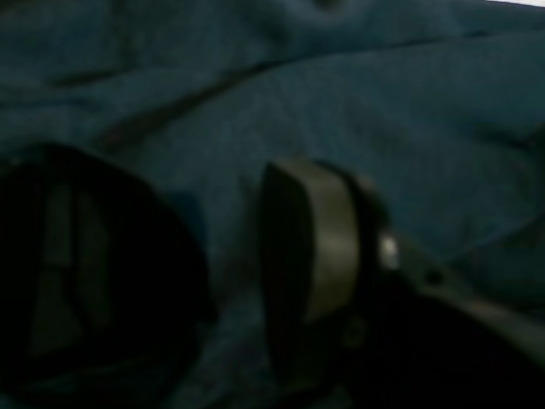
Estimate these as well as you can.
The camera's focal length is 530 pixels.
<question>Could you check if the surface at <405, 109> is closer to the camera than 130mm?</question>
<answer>no</answer>
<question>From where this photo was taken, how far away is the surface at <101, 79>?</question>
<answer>around 128mm</answer>
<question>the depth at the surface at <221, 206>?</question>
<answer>around 131mm</answer>
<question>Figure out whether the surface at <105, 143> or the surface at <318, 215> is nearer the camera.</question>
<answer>the surface at <318, 215></answer>
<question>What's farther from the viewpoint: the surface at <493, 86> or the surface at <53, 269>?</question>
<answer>the surface at <493, 86></answer>
